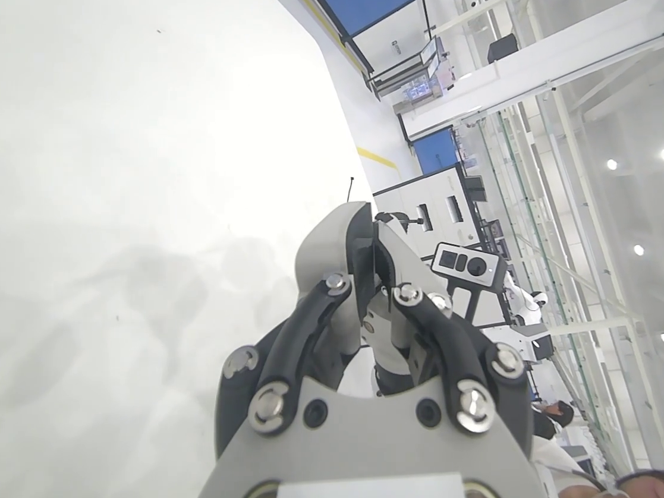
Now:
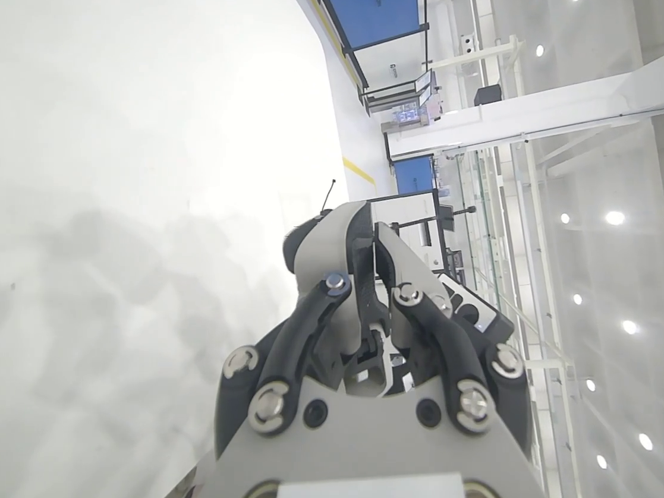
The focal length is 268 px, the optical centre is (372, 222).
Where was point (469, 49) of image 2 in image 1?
[474, 3]
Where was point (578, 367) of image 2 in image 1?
[648, 322]
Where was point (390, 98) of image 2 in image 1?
[398, 77]
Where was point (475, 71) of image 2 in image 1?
[484, 24]
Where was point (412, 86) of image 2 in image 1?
[418, 59]
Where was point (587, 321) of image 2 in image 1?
[654, 272]
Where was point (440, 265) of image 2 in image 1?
[475, 239]
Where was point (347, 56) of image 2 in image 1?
[346, 44]
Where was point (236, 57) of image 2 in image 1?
[238, 79]
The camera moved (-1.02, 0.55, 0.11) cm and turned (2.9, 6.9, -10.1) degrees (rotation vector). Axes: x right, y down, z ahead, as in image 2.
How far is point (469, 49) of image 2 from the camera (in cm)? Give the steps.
Match in image 1: (474, 3)
Lens distortion: small
Without the rotation = (474, 3) rotated by (-2.9, -6.9, 10.1) degrees = (468, 50)
Parallax in x = 468 - 469 = -1 px, too small to triangulate
Depth ≈ 437.7 cm
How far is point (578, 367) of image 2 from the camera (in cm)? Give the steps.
Match in image 1: (648, 322)
Lens distortion: too large to triangulate
Depth ≈ 384.9 cm
